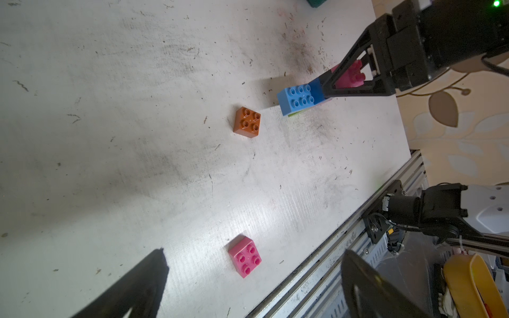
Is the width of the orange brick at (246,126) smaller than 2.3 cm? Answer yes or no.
no
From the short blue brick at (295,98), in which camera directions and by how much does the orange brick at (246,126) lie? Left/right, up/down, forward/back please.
left by 6.9 cm, then down by 3.7 cm, then back by 0.4 cm
